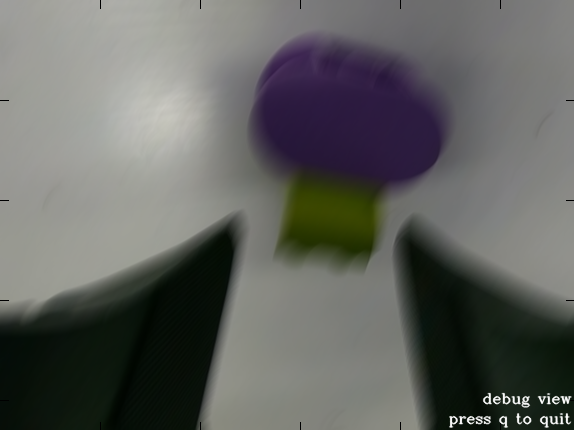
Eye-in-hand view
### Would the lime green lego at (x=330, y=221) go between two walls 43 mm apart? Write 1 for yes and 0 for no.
1

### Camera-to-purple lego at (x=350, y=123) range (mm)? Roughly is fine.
127

